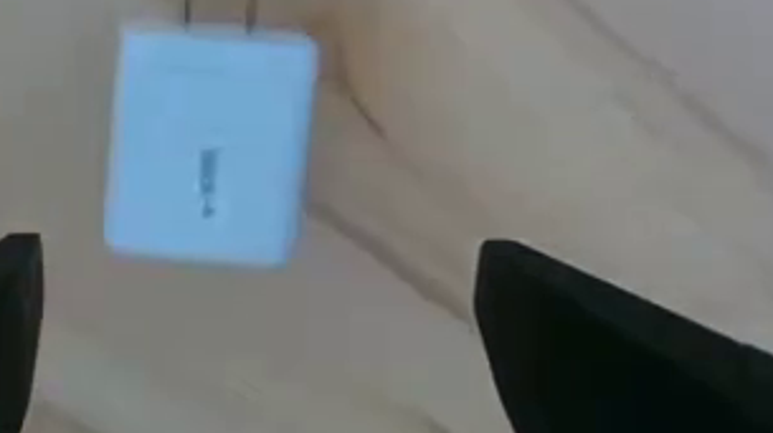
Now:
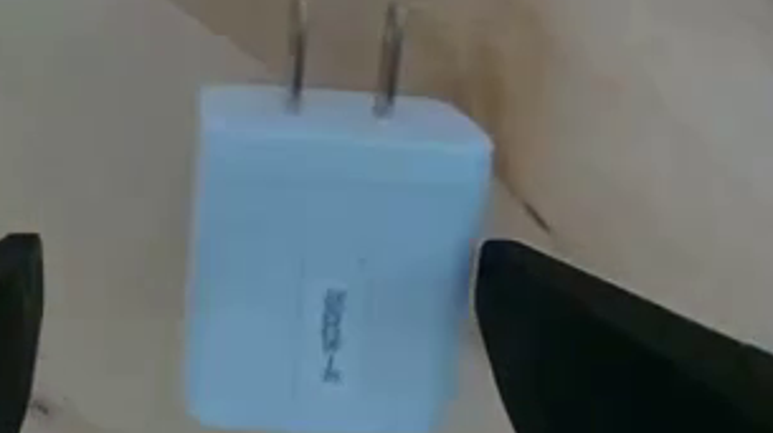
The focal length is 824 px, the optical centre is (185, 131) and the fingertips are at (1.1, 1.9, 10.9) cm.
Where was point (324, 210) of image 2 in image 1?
[203, 93]
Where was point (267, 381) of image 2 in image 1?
[164, 216]
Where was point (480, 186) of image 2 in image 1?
[310, 79]
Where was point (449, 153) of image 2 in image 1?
[287, 53]
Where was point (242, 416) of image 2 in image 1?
[145, 244]
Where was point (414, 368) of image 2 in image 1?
[268, 207]
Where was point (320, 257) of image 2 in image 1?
[202, 127]
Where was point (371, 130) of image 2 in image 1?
[239, 44]
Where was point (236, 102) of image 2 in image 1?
[146, 24]
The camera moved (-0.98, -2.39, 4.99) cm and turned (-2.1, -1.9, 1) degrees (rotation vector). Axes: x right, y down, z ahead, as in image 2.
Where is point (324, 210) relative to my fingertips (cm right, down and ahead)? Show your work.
In image 1: (203, 93)
Lens distortion: small
Without the rotation = (203, 93) rotated by (2.1, 1.9, -1) degrees = (230, 62)
Parallax in y = 62 - 210 = -148 px
Pixels from centre = 62 - 131 = -69 px
Depth = (focal length * move down - pixels from centre * move ahead) / parallax = (824 * (-2.39) - (-69) * 4.99) / (-148) = (-1969.36 - (-344.31)) / (-148) = -1625.05 / (-148) = 11.0 cm
Right of the camera = (x - centre x) * depth / focal length = (324 - 185) * 11.0 / 824 = 1.9 cm
Down from the camera = (y - centre y) * depth / focal length = (210 - 131) * 11.0 / 824 = 1.1 cm
Offset = (right, down, depth) - fingertips = (1.9, 1.1, 11.0) - (1.1, 1.9, 10.9) = (0.8, -0.8, 0.1) cm
Is that point where the fingertips would close? yes
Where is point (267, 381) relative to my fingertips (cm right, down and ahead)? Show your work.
In image 1: (164, 216)
Lens distortion: small
Without the rotation = (164, 216) rotated by (2.1, 1.9, -1) degrees = (193, 186)
Parallax in y = 186 - 381 = -195 px
Pixels from centre = 186 - 131 = 55 px
Depth = (focal length * move down - pixels from centre * move ahead) / parallax = (824 * (-2.39) - 55 * 4.99) / (-195) = (-1969.36 - 274.45) / (-195) = -2243.81 / (-195) = 11.5 cm
Right of the camera = (x - centre x) * depth / focal length = (267 - 185) * 11.5 / 824 = 1.1 cm
Down from the camera = (y - centre y) * depth / focal length = (381 - 131) * 11.5 / 824 = 3.5 cm
Offset = (right, down, depth) - fingertips = (1.1, 3.5, 11.5) - (1.1, 1.9, 10.9) = (0.0, 1.6, 0.6) cm
Is that point where the fingertips would close? maybe
